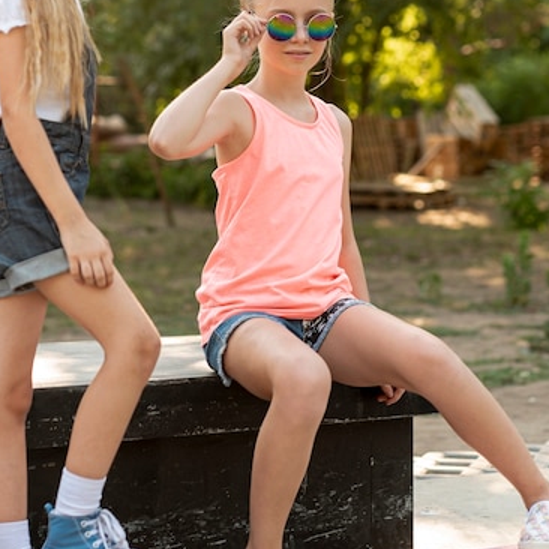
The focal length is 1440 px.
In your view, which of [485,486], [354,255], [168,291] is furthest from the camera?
[168,291]

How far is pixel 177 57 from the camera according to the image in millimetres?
16078

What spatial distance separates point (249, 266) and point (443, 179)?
2034cm

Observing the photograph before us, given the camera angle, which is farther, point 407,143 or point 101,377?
point 407,143

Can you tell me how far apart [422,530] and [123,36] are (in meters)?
10.9

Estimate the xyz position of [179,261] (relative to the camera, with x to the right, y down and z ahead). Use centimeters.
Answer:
(-83, -11, 1251)

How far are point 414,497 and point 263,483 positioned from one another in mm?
1279

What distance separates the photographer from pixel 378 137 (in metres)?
21.1

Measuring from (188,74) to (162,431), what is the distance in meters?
13.3

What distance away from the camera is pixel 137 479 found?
3.44 m

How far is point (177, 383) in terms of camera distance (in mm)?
3353

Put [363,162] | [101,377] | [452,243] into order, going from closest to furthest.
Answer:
1. [101,377]
2. [452,243]
3. [363,162]

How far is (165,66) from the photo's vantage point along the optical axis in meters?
16.3

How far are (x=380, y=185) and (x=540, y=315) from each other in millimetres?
8767

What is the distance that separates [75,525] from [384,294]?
24.5 ft

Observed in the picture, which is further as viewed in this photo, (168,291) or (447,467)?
(168,291)

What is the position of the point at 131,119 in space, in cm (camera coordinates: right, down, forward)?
(-249, -270, 2485)

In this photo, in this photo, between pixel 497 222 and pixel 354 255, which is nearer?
pixel 354 255

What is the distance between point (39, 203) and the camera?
299cm

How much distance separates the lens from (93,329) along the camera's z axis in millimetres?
3033

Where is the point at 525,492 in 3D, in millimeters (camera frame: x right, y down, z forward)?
(582, 505, 3386)

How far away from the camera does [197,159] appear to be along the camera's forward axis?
19.8 metres

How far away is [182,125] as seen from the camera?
3257mm
